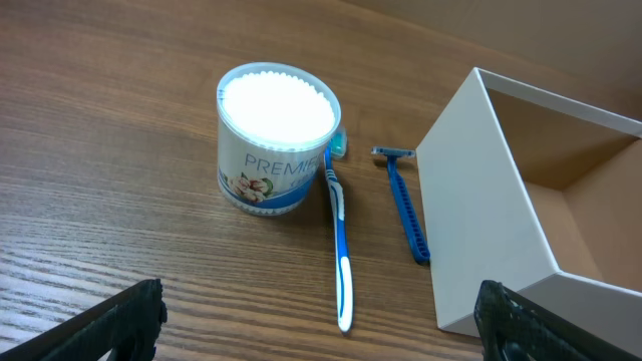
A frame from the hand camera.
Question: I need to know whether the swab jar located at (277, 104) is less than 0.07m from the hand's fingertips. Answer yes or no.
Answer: No.

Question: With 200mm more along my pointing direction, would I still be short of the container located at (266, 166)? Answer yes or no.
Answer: No.

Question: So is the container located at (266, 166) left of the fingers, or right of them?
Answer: The answer is left.

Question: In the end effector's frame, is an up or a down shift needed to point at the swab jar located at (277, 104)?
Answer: The gripper should go up.

